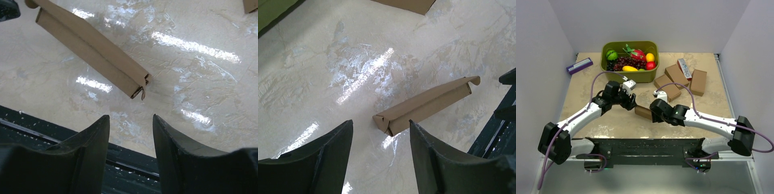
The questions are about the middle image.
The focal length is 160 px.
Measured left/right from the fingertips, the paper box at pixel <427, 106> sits 6 cm to the right.
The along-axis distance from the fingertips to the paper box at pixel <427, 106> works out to 4 cm.
